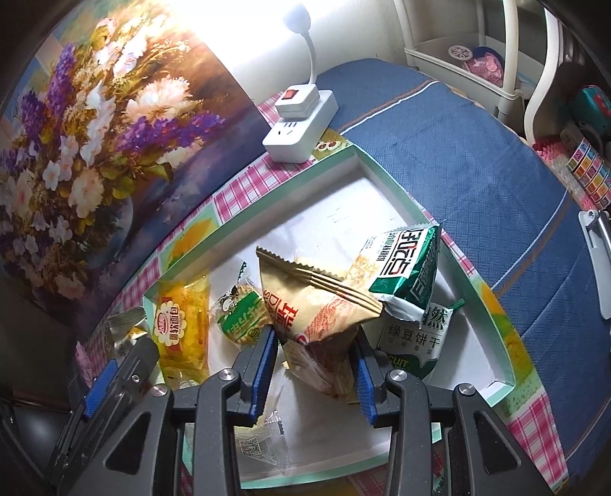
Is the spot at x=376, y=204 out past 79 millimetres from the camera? Yes.
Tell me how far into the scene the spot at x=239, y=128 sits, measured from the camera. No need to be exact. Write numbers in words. Two hundred thirty-five millimetres.
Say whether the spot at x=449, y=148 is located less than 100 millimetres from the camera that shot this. No.
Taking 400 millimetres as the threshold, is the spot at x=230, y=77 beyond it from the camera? No.
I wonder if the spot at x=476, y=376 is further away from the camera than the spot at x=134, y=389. Yes.
